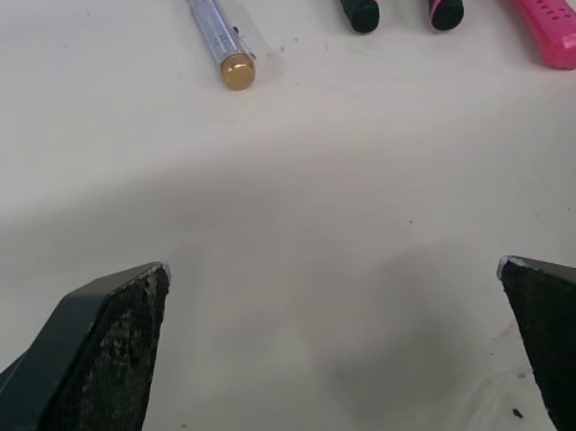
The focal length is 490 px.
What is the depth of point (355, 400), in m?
0.12
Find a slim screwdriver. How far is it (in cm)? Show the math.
Pixel: (207, 11)
Opposite edges: (192, 15), (219, 2)
Size in pixels = √((219 - 192)² + (15 - 2)²) = 30 px
Physical size ≈ 1.2 cm
Depth = focal length · physical size / size in pixels = 490 · 1.2 / 30 = 19.6 cm
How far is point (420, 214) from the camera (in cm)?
15.3
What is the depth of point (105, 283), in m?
0.08
